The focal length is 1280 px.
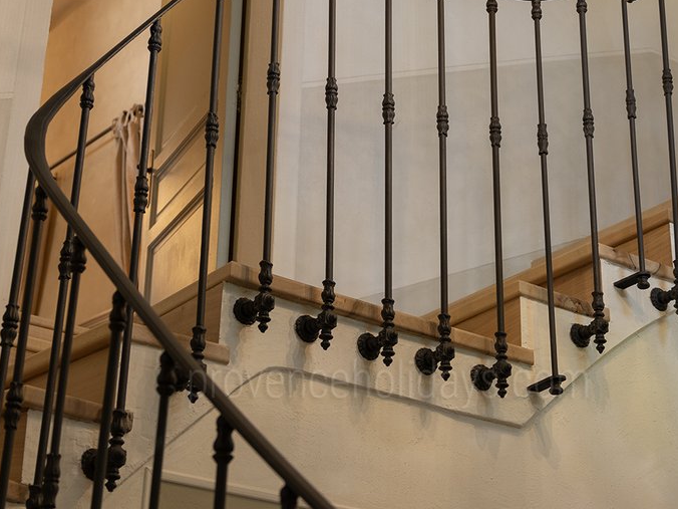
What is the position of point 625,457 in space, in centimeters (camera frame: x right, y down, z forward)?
(74, 52, 334)

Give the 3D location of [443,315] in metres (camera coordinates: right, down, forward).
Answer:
(0.25, 0.14, 3.04)

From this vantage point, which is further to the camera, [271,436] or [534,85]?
[534,85]

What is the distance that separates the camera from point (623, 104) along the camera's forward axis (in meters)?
5.41

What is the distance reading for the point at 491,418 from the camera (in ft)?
10.4

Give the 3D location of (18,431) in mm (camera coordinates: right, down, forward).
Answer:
(-615, 336, 2513)

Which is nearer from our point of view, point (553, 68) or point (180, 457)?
point (180, 457)

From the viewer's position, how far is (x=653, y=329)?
346cm

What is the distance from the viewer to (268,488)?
2887mm

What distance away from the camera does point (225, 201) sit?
462cm

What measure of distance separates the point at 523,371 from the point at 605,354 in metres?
0.26

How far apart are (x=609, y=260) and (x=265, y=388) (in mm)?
1098

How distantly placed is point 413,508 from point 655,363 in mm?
842

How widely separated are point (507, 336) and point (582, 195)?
1.86 meters

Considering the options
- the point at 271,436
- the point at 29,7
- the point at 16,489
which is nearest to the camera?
the point at 16,489

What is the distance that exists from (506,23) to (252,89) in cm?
118

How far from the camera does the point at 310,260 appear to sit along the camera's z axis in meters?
4.34

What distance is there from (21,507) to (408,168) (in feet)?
8.41

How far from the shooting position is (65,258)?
7.48 ft

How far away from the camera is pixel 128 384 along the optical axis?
268 centimetres

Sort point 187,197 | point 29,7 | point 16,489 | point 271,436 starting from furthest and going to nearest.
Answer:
point 187,197, point 29,7, point 271,436, point 16,489

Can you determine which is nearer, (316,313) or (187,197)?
(316,313)

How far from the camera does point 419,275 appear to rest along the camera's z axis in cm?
463
